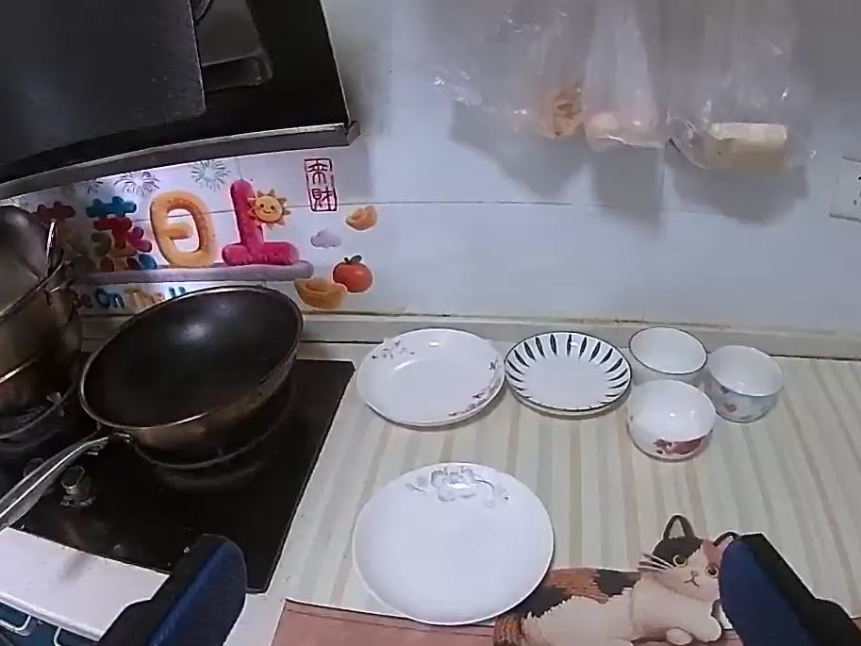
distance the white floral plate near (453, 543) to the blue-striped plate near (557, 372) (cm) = 33.3
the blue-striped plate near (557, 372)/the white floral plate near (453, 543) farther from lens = blue-striped plate
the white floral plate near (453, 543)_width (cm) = 21.9
